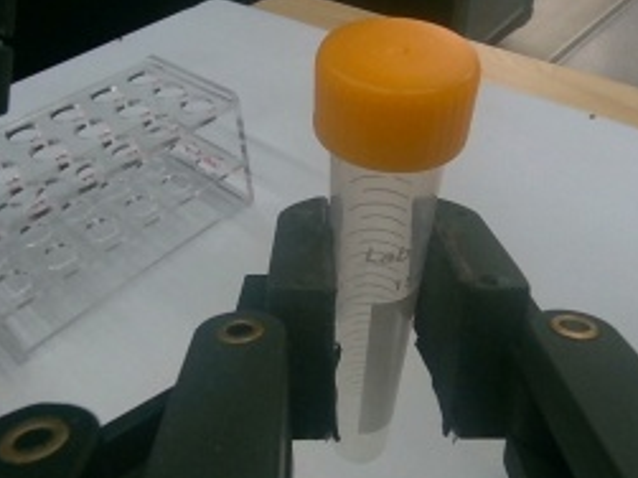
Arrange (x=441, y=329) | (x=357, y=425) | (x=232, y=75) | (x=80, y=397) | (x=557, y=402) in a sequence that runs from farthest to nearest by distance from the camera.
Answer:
(x=232, y=75)
(x=80, y=397)
(x=357, y=425)
(x=441, y=329)
(x=557, y=402)

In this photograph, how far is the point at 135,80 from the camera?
12.66 inches

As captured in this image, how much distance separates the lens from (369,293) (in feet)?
0.286

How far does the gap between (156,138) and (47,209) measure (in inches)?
2.45

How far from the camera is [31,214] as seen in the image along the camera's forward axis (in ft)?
0.791

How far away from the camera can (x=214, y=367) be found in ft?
0.219

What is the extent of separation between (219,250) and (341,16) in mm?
376

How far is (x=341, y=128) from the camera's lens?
0.217 ft

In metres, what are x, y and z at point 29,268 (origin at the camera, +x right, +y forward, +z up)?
(-0.132, 0.254, -0.013)

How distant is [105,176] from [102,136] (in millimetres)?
31

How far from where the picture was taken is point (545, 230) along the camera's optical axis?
1.030 ft

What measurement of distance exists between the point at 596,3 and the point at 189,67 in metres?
2.336

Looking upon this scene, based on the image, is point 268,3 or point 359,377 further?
point 268,3

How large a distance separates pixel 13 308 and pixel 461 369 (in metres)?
0.236

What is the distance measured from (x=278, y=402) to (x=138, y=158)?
230mm

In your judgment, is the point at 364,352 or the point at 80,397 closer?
the point at 364,352

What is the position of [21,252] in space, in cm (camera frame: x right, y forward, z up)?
(-13.1, 24.7, -0.6)

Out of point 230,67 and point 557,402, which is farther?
point 230,67

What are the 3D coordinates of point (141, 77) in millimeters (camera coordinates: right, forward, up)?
(-103, 324, 93)

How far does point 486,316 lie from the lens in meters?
0.075

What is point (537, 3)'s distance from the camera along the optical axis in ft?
7.468

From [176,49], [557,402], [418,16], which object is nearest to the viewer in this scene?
[557,402]

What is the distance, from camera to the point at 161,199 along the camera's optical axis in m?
0.293
